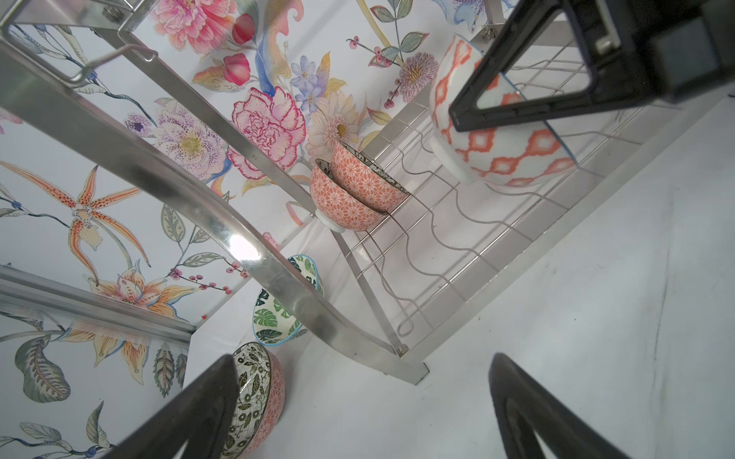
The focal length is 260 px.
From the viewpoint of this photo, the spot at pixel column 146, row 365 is 0.521 metres away.
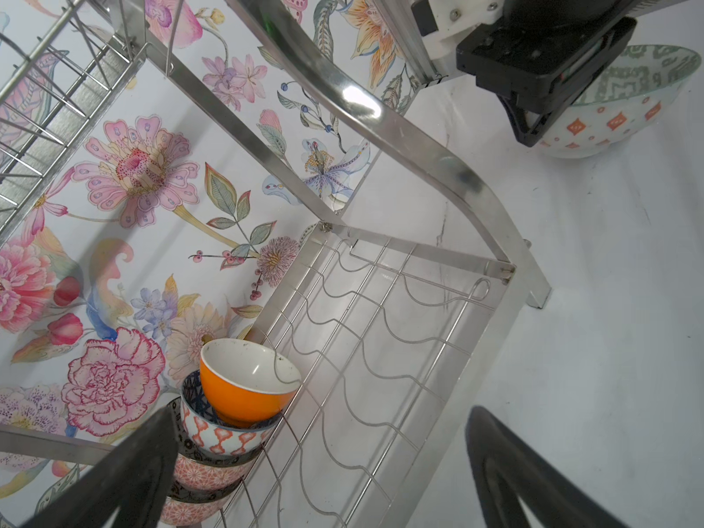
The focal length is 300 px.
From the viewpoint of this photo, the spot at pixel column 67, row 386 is 0.390 metres away.
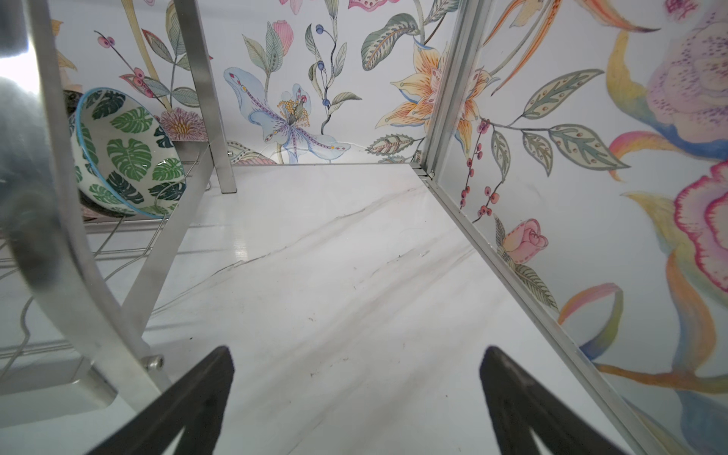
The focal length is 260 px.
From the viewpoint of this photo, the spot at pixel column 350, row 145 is 0.519 metres away.
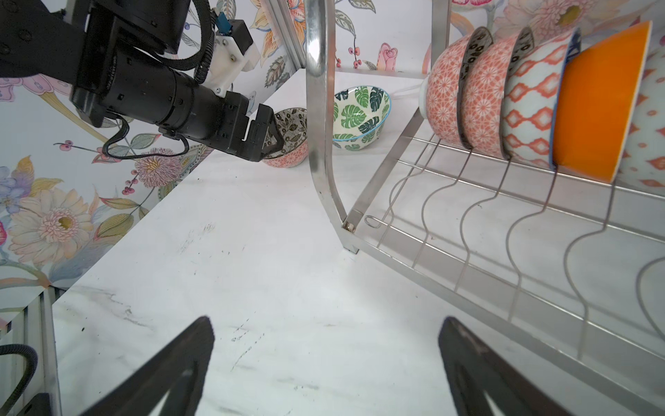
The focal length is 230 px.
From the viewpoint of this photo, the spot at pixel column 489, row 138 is 0.226 metres away.
